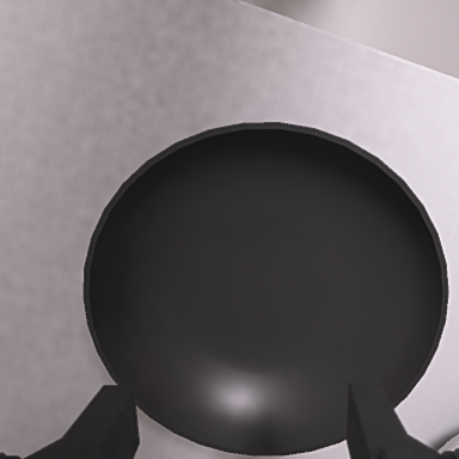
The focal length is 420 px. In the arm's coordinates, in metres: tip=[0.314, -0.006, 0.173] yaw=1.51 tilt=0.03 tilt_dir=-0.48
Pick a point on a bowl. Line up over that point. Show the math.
Bowl: at (264, 286)
Going straight down, the gripper lands at: (260, 264)
Gap right in the picture ≈ 0.002 m
Gap up in the picture ≈ -0.013 m
Picture right, in the arm's axes = (cos(yaw), sin(yaw)) = (cos(1.51), sin(1.51)) = (0.061, 0.998)
Picture up, in the arm's axes = (-sin(yaw), cos(yaw)) = (-0.998, 0.061)
Move = gap right · picture right + gap up · picture up = 0.002 · (0.061, 0.998) + (-0.013) · (-0.998, 0.061) = (0.013, 0.001) m
New position = tip + move = (0.314, -0.006) + (0.013, 0.001) = (0.327, -0.005) m
Length of the move = √(0.013² + 0.001²) = 0.013 m
Already lined up (within 0.02 m)? 0.013 < 0.02, so yes
